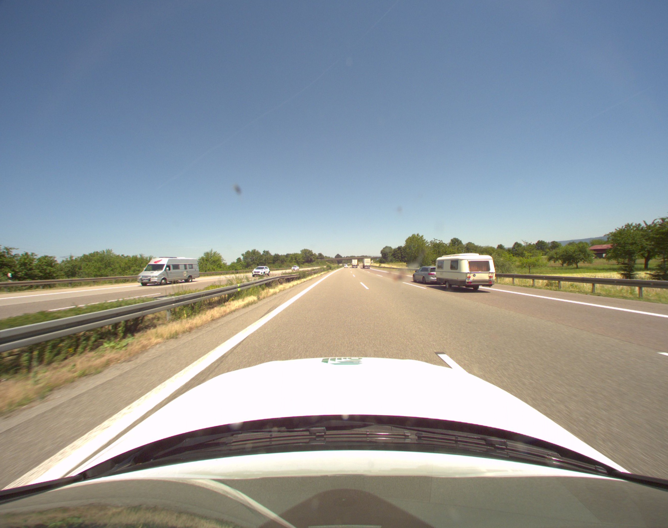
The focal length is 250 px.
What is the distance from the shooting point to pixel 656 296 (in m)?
10.9

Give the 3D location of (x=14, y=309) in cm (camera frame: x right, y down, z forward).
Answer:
(-1352, 192, 1042)

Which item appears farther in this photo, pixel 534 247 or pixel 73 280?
pixel 534 247

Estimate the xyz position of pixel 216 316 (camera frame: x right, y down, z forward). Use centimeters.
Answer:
(-374, 164, 764)

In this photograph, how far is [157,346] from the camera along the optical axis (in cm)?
503

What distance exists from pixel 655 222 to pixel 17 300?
43.6m

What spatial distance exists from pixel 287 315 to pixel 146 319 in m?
3.49

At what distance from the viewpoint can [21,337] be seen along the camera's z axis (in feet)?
12.0

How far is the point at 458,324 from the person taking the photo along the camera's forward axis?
6.36m

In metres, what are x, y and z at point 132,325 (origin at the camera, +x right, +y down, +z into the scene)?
(-5.25, 1.59, 6.36)

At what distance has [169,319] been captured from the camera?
688cm

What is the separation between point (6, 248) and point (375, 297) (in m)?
30.1

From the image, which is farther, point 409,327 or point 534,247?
point 534,247

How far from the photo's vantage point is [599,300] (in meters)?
10.4

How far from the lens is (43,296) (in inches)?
593

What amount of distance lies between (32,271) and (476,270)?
3484 centimetres

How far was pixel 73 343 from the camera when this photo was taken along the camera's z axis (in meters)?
4.41

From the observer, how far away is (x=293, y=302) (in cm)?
1038

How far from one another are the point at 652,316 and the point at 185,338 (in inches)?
488

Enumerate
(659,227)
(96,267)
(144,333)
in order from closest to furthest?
1. (144,333)
2. (659,227)
3. (96,267)

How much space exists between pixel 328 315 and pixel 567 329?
5.96 meters

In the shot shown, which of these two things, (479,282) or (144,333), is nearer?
(144,333)

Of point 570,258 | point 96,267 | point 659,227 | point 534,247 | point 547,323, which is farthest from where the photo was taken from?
point 96,267
